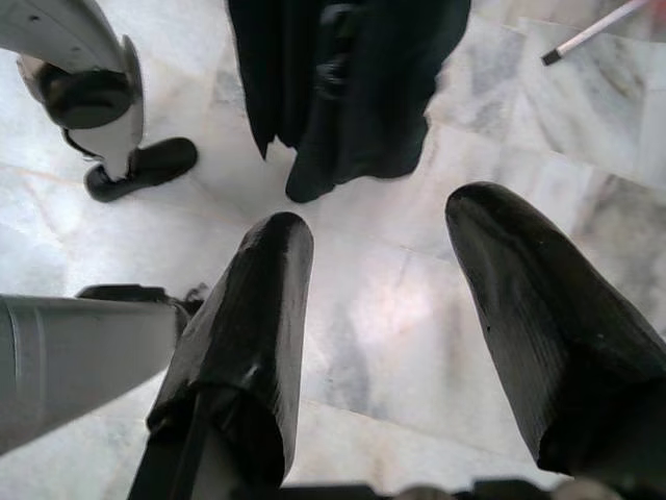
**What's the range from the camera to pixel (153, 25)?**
78.0 cm

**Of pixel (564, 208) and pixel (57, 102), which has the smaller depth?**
Pixel (57, 102)

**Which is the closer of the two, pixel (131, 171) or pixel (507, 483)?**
Pixel (507, 483)

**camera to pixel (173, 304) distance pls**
38.4 cm

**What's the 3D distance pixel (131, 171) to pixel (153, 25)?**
31.8 cm

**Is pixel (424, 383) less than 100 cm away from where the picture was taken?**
Yes

